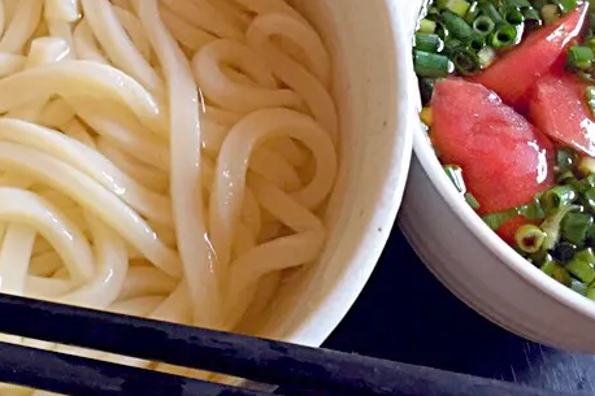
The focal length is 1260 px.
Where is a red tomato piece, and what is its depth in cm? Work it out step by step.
Pixel: (489, 146)
Edges: (435, 83), (534, 196)
Span in pixels = sqrt((534 - 435)^2 + (196 - 83)^2) = 150 px
Real span: about 3.1 cm
Depth = focal length * real span / span in pixels = 1260 * 3.1 / 150 = 26.0 cm
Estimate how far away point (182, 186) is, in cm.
25.6
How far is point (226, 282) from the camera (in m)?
0.253
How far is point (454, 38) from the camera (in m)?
0.272
